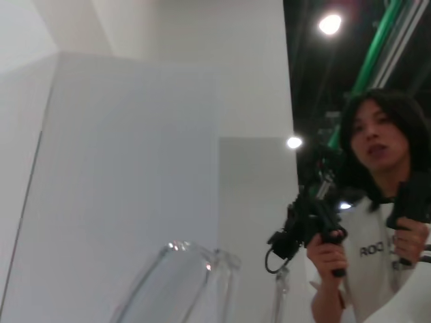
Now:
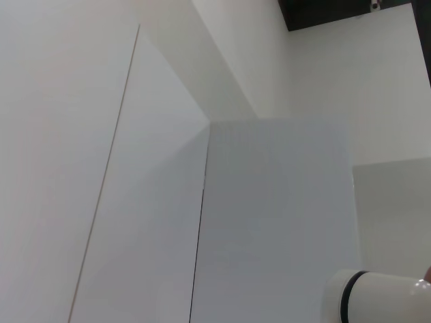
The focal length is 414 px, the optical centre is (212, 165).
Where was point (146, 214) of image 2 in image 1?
out of view
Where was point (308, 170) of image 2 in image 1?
[172, 123]
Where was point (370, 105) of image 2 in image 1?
[233, 79]
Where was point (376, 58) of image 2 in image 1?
[244, 35]
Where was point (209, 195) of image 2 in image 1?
[49, 138]
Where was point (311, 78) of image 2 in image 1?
[180, 41]
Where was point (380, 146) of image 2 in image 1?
[238, 121]
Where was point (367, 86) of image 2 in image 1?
[232, 61]
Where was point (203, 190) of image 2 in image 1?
[41, 131]
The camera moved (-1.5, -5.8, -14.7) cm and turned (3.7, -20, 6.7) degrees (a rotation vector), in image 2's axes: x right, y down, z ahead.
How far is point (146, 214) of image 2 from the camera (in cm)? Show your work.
In image 1: out of view, so can't triangulate
Depth ≈ 85.7 cm
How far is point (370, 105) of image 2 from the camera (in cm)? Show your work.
In image 1: (233, 79)
Lens distortion: small
With the camera's turn undone = (233, 79) rotated by (-3.7, 20, -6.7) degrees = (376, 90)
Parallax in y = 90 − 105 = -15 px
Pixels from centre = 90 − 165 = -75 px
Depth = (focal length × move down − pixels from centre × move ahead) ÷ parallax = (414 × (-5.8) − (-75) × (-14.7)) ÷ (-15) = (-2401.2 − 1102.5) ÷ (-15) = -3503.7 ÷ (-15) = 233.6 cm
